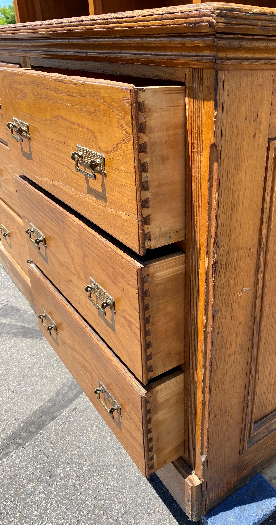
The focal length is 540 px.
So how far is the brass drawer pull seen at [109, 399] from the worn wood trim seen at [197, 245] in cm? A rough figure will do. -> 36
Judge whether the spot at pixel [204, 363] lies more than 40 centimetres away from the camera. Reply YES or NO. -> YES
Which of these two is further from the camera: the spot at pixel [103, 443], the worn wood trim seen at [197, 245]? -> spot at pixel [103, 443]
